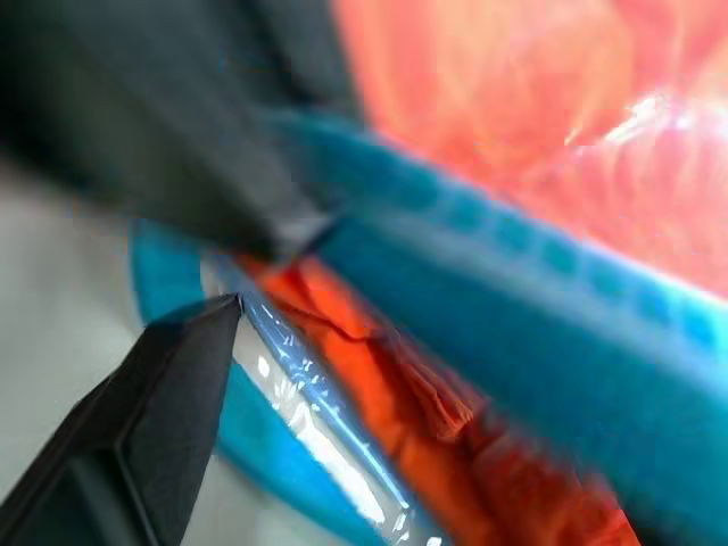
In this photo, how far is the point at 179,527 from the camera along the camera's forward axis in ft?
0.23

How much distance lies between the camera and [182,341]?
2.92 inches

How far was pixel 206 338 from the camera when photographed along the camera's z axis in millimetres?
83

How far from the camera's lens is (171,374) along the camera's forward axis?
69 mm

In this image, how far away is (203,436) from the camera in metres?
0.08

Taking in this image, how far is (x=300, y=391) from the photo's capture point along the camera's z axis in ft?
0.39

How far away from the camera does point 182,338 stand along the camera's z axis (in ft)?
0.24

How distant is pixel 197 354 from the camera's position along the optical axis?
79 millimetres
